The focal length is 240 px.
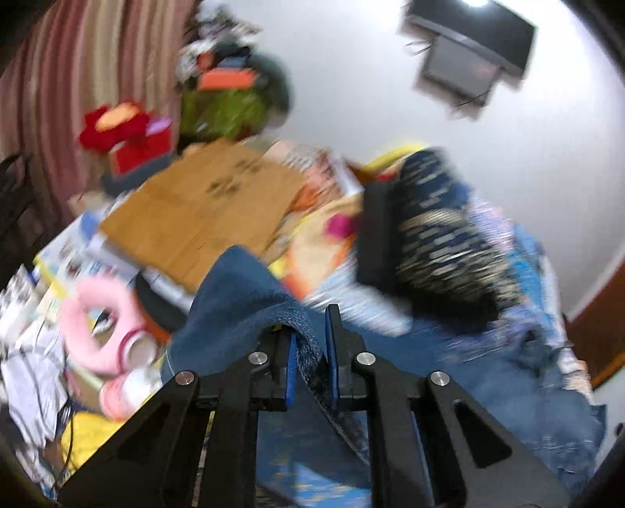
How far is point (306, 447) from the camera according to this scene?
9.0cm

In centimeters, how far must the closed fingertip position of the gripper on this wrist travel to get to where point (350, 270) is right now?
22.2

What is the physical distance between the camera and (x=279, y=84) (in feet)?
3.672

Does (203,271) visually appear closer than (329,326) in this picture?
No

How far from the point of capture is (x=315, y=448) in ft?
0.293

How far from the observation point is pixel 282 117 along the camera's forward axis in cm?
137.4

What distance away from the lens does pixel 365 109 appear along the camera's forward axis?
1.183 m

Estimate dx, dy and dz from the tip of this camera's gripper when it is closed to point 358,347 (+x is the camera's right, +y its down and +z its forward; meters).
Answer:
(0.017, 0.000, -0.048)

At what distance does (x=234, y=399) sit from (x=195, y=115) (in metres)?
1.458

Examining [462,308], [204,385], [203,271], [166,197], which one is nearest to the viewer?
[204,385]

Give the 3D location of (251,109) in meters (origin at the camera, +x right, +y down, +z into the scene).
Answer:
(-0.354, -0.821, 1.174)

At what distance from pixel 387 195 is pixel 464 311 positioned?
22.5 centimetres

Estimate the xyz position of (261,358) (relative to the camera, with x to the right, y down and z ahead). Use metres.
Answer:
(-0.017, 0.035, 0.074)

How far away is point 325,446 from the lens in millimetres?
90

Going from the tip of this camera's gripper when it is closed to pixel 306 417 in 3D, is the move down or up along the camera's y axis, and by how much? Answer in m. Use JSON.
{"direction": "down", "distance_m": 0.046}

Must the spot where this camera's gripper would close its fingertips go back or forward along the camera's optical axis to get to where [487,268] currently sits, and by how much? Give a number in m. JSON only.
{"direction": "forward", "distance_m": 0.099}

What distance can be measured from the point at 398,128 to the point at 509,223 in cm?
88.3

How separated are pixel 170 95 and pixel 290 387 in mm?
1553

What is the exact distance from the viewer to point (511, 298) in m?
0.250

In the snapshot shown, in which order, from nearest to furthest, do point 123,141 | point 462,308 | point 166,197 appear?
point 462,308
point 166,197
point 123,141

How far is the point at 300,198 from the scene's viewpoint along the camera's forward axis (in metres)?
0.748

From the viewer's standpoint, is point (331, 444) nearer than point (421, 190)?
Yes

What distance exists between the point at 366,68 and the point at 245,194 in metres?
1.118

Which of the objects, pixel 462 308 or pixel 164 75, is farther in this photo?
pixel 164 75

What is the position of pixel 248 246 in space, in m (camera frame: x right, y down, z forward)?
(-0.116, -0.011, 0.422)

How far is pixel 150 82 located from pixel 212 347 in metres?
1.459

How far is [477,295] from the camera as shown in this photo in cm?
24.9
